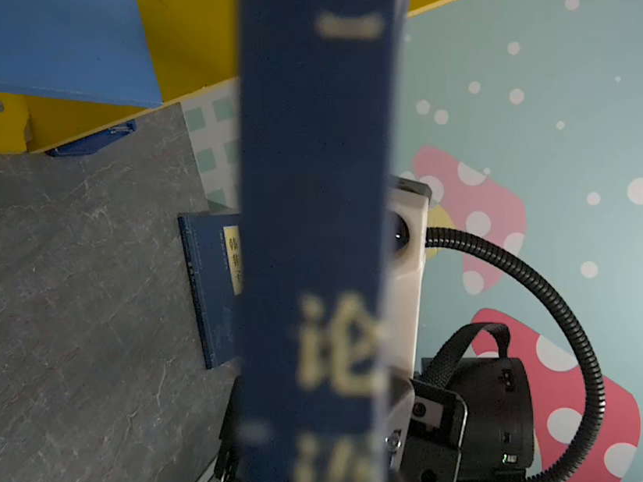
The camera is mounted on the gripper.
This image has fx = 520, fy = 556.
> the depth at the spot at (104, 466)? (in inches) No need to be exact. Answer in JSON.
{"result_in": 19}
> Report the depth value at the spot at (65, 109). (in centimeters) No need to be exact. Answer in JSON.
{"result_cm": 45}
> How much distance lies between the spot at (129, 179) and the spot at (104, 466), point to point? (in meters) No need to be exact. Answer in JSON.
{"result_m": 0.27}
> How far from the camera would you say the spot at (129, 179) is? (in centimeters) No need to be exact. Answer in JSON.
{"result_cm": 58}
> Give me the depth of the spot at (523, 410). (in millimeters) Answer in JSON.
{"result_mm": 300}
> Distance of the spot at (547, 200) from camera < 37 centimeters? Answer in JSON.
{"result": false}
